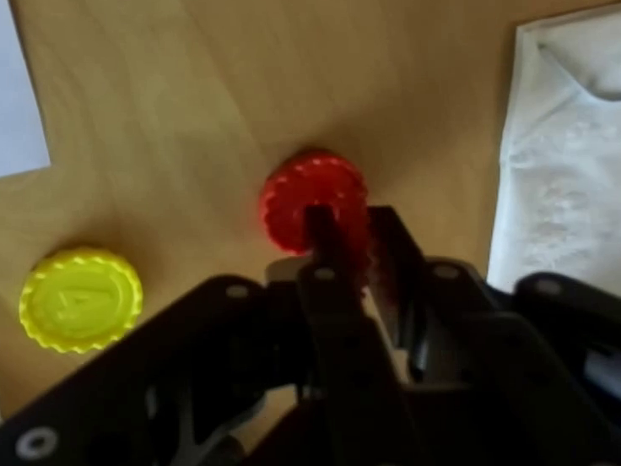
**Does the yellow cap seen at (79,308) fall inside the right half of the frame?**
No.

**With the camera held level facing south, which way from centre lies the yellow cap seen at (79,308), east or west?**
East.

